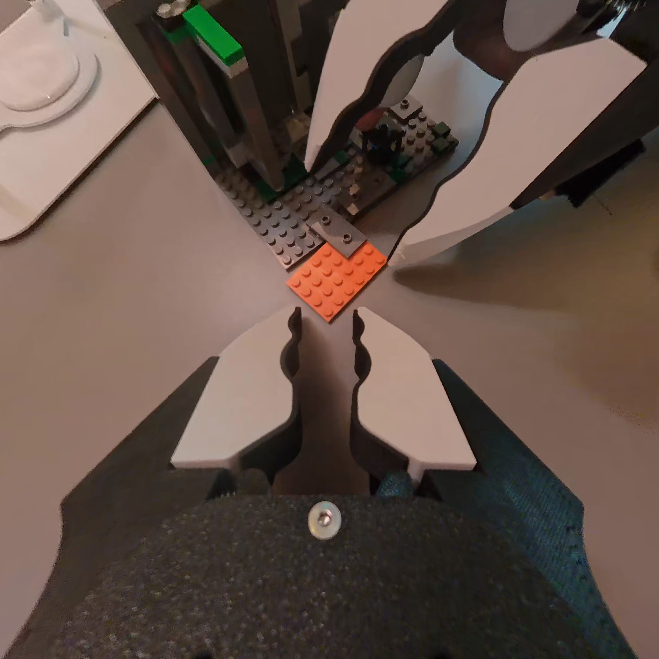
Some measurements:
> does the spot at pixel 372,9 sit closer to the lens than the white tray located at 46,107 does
yep
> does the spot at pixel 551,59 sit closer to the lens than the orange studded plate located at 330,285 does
yep
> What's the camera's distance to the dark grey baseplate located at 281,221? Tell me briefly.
It's roughly 16.3 cm from the lens.
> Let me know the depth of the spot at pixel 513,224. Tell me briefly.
Around 15.2 cm.
